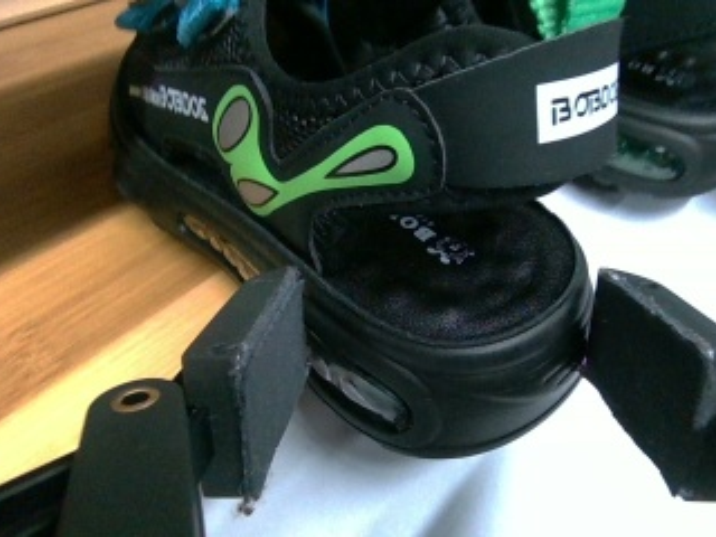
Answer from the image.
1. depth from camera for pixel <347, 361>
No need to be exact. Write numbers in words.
ninety-two millimetres
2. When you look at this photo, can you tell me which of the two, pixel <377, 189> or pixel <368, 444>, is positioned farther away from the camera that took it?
pixel <368, 444>
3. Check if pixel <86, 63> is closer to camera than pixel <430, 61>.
nope
